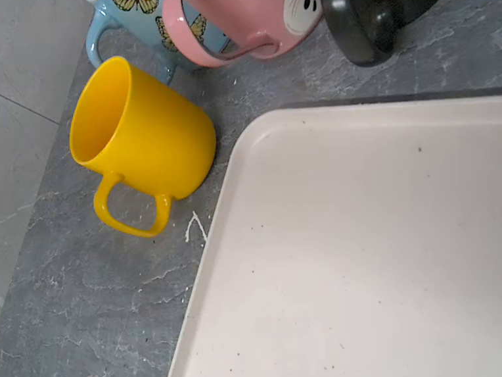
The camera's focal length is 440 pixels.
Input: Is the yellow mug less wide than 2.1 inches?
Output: No.
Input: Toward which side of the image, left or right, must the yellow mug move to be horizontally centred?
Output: Right.
